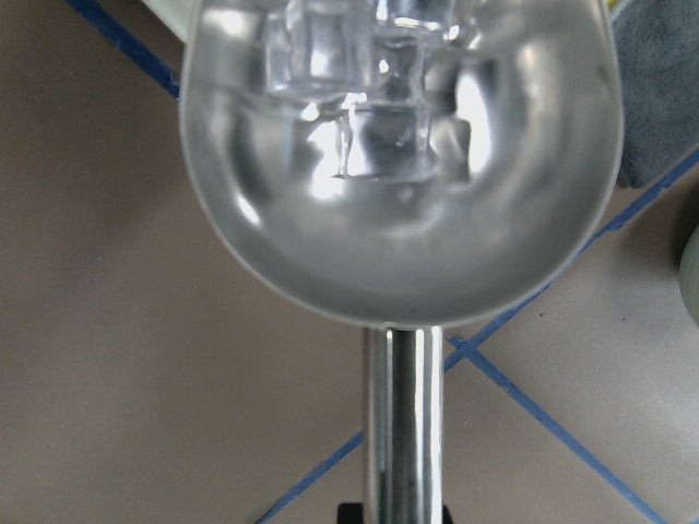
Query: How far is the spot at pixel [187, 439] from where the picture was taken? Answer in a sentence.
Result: Seen from the camera, the spot at pixel [187, 439] lies at a depth of 0.364m.
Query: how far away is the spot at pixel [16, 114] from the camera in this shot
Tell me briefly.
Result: The depth at the spot at pixel [16, 114] is 0.252m.
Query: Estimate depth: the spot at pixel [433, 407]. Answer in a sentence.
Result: Seen from the camera, the spot at pixel [433, 407] lies at a depth of 0.108m.
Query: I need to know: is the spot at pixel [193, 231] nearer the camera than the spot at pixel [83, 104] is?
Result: No.
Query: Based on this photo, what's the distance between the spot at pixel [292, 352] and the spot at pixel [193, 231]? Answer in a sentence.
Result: Taking depth into account, the spot at pixel [292, 352] and the spot at pixel [193, 231] are 0.108m apart.
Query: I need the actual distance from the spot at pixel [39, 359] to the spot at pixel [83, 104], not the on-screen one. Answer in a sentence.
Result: A straight line from the spot at pixel [39, 359] to the spot at pixel [83, 104] would be 0.163m long.
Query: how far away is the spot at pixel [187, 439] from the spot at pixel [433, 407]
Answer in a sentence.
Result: Measured in 3D, the distance from the spot at pixel [433, 407] to the spot at pixel [187, 439] is 0.306m.
